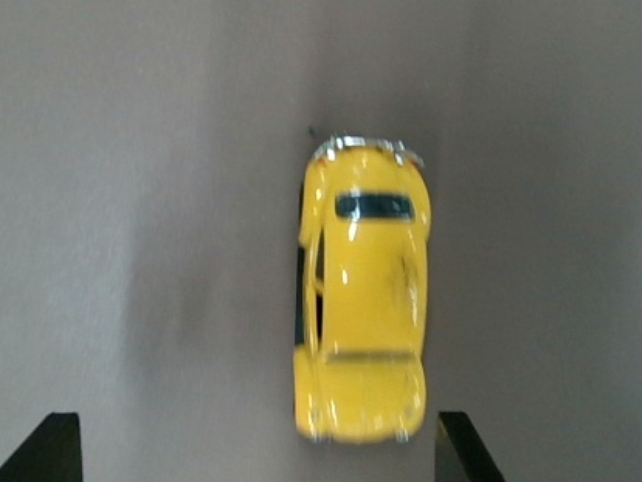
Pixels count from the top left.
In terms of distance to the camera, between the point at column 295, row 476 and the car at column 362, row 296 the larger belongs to the point at column 295, row 476.
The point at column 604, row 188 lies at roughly 24.5 cm from the camera.
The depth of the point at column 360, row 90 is 22.9 cm.
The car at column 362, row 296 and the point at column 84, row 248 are 10.6 cm apart.
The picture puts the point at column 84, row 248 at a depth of 22.1 cm.
